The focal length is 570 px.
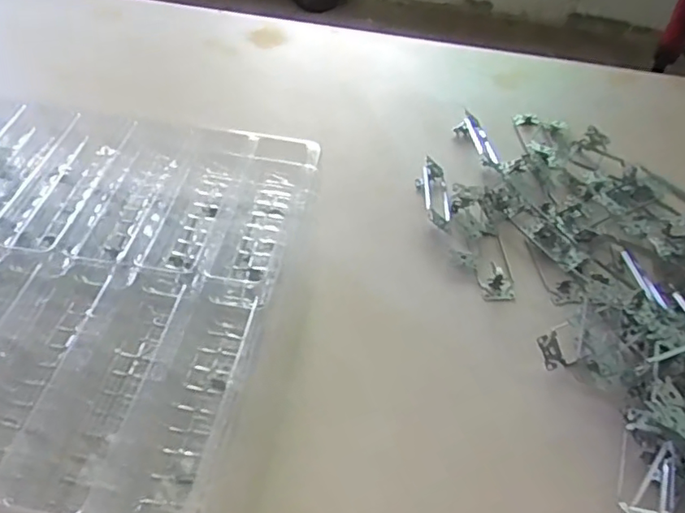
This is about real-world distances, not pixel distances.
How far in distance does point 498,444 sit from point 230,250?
27.1 centimetres

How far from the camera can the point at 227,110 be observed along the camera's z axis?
78.9 cm

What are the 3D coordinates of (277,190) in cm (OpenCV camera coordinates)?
(-5.7, -5.9, 50.6)

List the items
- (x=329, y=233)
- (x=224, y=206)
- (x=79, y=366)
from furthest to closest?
(x=329, y=233) > (x=224, y=206) > (x=79, y=366)

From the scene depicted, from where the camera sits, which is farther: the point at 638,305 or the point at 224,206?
the point at 638,305

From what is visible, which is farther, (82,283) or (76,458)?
(82,283)

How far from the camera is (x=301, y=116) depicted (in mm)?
776

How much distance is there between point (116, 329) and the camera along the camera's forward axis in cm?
40.1

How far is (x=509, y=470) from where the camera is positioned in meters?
0.457

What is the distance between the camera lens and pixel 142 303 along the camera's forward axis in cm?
41.8

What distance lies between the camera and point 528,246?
0.622m

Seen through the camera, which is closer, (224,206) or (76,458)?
(76,458)

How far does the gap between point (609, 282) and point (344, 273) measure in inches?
10.63

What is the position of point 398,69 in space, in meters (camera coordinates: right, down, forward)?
(0.083, -0.277, 0.848)

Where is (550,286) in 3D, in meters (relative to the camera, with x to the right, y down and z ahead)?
(0.215, 0.031, 0.593)

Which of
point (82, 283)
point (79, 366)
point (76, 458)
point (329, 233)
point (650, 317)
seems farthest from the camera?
point (329, 233)

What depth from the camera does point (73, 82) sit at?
79.5cm

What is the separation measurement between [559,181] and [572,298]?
0.180 metres

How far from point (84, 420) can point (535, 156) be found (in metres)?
0.566

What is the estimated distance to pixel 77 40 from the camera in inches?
32.27

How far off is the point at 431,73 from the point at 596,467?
1.937 feet

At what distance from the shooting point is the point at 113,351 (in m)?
0.392

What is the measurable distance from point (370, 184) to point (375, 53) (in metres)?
0.275
